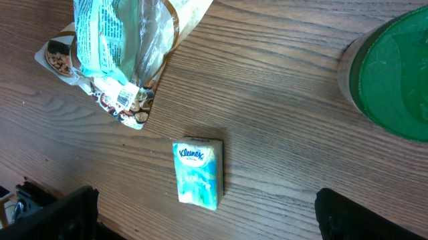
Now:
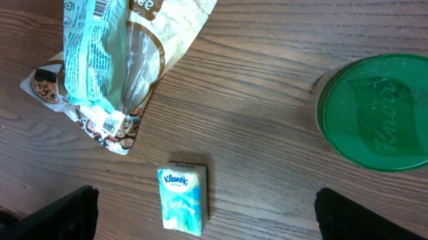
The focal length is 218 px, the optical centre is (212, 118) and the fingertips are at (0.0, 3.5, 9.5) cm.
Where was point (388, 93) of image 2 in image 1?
out of view
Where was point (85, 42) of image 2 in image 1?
[95, 8]
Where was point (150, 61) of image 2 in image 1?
[163, 30]
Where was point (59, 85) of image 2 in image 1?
[73, 57]
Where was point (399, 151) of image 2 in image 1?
out of view
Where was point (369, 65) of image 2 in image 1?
[423, 14]
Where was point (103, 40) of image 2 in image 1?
[114, 5]
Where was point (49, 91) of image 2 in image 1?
[63, 64]
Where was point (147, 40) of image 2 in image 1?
[160, 6]
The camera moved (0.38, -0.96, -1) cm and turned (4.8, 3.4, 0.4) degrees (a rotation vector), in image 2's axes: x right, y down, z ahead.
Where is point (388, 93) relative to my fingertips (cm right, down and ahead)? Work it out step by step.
Match in image 1: out of view, so can't triangulate
Estimated depth ≈ 11.4 cm
Right of the camera ≈ 9.4 cm
Down from the camera ≈ -1.4 cm
Offset = (right, down, depth) - fingertips = (9.4, -1.4, 11.4) - (0.0, 3.5, 9.5) = (9.4, -4.9, 1.9) cm
Would the fingertips close on that exact spot? no
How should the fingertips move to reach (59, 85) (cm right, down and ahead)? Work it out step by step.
Match in image 1: (73, 57)
Lens distortion: small
With the camera's turn undone = (73, 57) rotated by (-4.8, -3.4, -0.4) degrees = (57, 75)
Parallax in y = 75 - 85 = -10 px
Pixels from centre = 75 - 118 = -43 px
Depth = (focal length · move down - pixels from centre · move ahead) / parallax = (218 · (-0.96) - (-43) · (-1)) / (-10) = (-209.28 - 43) / (-10) = -252.28 / (-10) = 25.2 cm
Right of the camera ≈ -17.9 cm
Down from the camera ≈ -4.0 cm
Offset = (right, down, depth) - fingertips = (-17.9, -4.0, 25.2) - (0.0, 3.5, 9.5) = (-17.9, -7.5, 15.7) cm
Would the fingertips close on that exact spot? no
